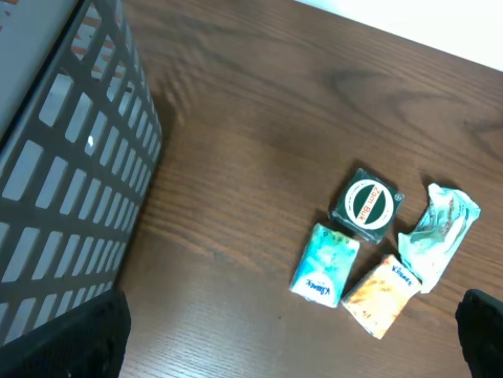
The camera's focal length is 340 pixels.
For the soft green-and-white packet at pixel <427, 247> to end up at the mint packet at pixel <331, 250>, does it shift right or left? Left
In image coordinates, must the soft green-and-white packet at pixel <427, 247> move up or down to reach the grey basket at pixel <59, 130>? Up
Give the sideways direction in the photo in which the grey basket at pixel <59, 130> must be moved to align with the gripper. Right
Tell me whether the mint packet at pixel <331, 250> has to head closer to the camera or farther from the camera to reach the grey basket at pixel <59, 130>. Closer
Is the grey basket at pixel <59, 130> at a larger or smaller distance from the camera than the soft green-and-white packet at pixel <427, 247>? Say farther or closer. Closer
